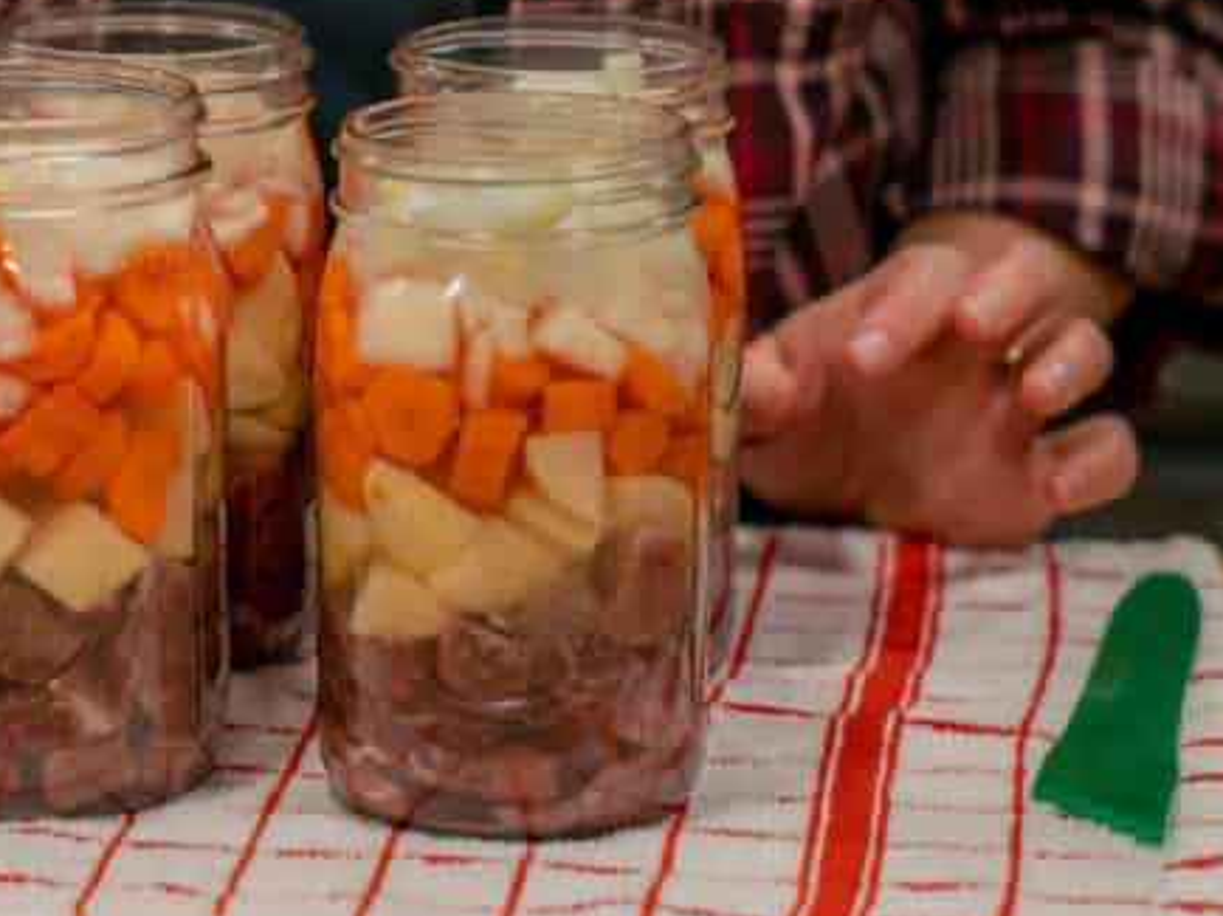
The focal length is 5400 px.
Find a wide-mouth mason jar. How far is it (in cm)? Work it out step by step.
Location: (29, 441)
Edges: (23, 57), (29, 815)
Size in pixels = √((29 - 23)² + (815 - 57)²) = 758 px
Actual size ≈ 16.8 cm
Depth = focal length × actual size / size in pixels = 5400 × 16.8 / 758 = 119.7 cm
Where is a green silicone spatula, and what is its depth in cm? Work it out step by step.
Location: (1131, 717)
Edges: (1097, 824), (1170, 573)
Size in pixels = √((1170 - 1097)² + (824 - 573)²) = 261 px
Actual size ≈ 6.0 cm
Depth = focal length × actual size / size in pixels = 5400 × 6.0 / 261 = 124.1 cm
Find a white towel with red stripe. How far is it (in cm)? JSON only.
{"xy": [260, 849], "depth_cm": 120.5}
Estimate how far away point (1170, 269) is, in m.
1.561
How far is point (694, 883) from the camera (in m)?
1.182
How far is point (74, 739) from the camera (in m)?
1.215
